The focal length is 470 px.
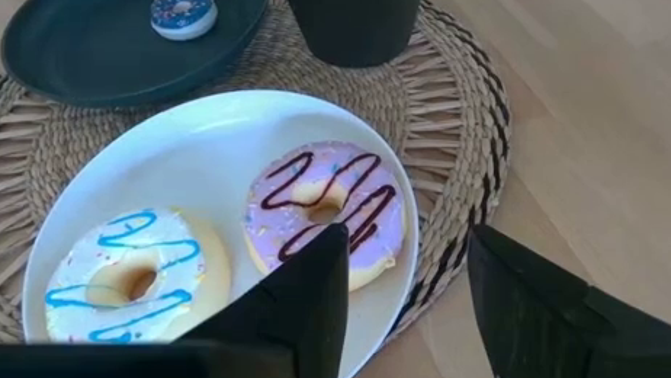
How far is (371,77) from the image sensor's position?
0.33m

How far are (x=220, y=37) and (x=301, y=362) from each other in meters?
0.34

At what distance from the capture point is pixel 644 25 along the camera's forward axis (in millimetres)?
337

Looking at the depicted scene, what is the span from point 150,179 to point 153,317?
0.11 metres

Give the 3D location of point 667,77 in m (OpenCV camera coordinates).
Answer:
(0.228, -0.076, 0.305)

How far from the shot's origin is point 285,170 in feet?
0.81

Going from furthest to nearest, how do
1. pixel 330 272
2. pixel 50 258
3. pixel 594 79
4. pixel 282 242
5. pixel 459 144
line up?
1. pixel 594 79
2. pixel 459 144
3. pixel 50 258
4. pixel 282 242
5. pixel 330 272

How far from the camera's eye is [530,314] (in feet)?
0.25

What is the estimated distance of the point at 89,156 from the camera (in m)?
0.32

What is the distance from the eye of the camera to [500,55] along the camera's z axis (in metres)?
0.34

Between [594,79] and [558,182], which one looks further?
[594,79]

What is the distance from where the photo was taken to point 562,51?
0.33 meters

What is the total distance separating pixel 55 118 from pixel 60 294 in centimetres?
17.0

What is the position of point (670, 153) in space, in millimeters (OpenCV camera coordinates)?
(203, -21, 272)

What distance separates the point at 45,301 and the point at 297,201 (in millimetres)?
121

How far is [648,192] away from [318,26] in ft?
0.75

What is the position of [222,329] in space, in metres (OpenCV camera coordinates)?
(-0.015, 0.018, 0.064)

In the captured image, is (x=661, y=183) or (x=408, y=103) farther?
(x=408, y=103)

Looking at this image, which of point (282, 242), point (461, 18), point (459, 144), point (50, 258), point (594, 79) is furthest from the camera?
point (461, 18)

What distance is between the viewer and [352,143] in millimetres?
275

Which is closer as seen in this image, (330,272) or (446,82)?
(330,272)

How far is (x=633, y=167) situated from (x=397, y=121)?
0.479 feet

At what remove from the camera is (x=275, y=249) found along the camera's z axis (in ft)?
0.74
